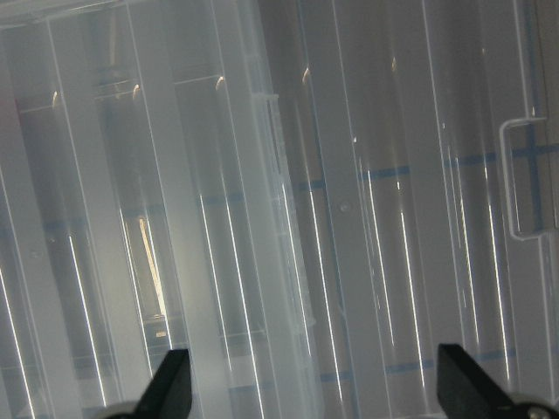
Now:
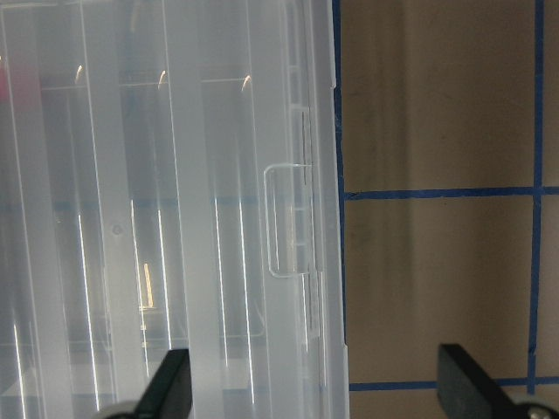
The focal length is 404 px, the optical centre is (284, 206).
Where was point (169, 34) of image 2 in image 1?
[136, 42]
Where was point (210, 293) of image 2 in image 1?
[206, 295]
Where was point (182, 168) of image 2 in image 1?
[164, 174]
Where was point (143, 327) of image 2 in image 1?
[144, 335]
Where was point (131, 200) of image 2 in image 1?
[119, 211]
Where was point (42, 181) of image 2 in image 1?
[29, 201]
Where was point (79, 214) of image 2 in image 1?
[69, 231]
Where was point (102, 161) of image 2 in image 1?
[86, 175]
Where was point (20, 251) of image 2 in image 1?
[16, 273]
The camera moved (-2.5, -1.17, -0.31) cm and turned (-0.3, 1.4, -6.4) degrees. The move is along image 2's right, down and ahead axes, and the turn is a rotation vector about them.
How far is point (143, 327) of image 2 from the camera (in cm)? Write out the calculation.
In image 1: (144, 335)
Lens distortion: small
Without the rotation = (144, 335) rotated by (0.3, -1.4, 6.4) degrees = (120, 317)
Shift in x = 120 − 143 = -23 px
Pixels from centre = 120 − 284 = -164 px
Depth = (focal length × move right − pixels from centre × move ahead) ÷ shift = (404 × (-2.5) − (-164) × (-0.31)) ÷ (-23) = (-1010 − 50.84) ÷ (-23) = -1060.84 ÷ (-23) = 46.1 cm
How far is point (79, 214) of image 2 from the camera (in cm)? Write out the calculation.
In image 1: (69, 231)
Lens distortion: small
Without the rotation = (69, 231) rotated by (0.3, -1.4, 6.4) degrees = (55, 204)
Shift in x = 55 − 79 = -24 px
Pixels from centre = 55 − 284 = -229 px
Depth = (focal length × move right − pixels from centre × move ahead) ÷ shift = (404 × (-2.5) − (-229) × (-0.31)) ÷ (-24) = (-1010 − 70.99) ÷ (-24) = -1080.99 ÷ (-24) = 45.0 cm
